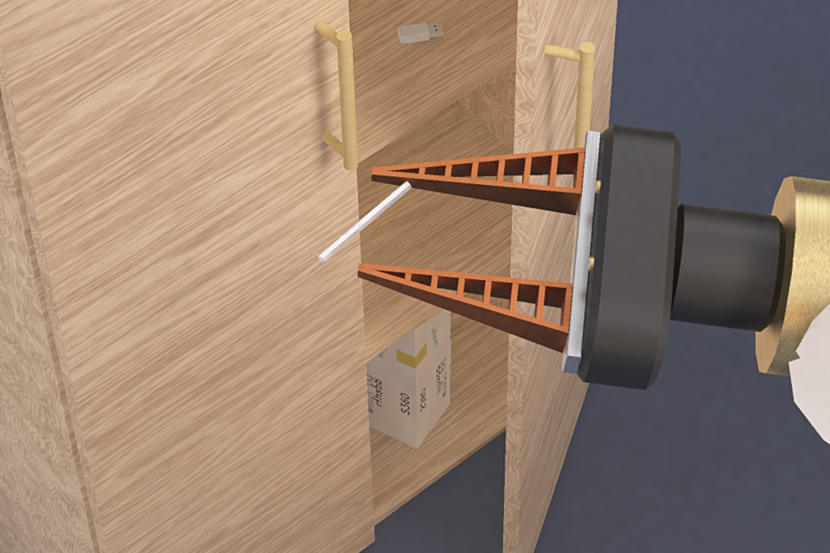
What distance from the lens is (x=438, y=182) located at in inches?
34.67

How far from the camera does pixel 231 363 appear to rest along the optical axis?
1818mm

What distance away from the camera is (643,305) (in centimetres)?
83.4

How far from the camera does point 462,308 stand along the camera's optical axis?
0.857 m

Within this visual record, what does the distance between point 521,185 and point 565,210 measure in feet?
0.074

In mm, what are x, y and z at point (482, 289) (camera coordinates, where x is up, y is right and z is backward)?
(-5, 26, -864)

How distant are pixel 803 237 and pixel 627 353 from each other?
0.257 feet

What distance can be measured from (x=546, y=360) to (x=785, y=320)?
112.8cm

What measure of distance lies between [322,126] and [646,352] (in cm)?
90.1

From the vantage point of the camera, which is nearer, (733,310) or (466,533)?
(733,310)

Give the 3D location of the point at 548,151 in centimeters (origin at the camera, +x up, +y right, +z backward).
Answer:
(4.9, 5.2, -88.5)

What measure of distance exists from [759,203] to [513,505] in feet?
1.989

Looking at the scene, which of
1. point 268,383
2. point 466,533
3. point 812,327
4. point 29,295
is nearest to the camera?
point 812,327

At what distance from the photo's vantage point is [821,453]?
2.237 m

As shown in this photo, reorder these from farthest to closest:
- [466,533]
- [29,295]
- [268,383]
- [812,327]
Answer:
[466,533]
[268,383]
[29,295]
[812,327]

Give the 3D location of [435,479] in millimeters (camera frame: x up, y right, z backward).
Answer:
(-199, 20, -2218)

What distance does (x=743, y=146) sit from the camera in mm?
2510

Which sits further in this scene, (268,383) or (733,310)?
(268,383)

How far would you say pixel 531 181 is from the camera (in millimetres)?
1679

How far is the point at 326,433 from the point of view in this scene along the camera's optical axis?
1989 mm

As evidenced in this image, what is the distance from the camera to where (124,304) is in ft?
5.488

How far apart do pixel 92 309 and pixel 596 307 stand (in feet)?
2.857
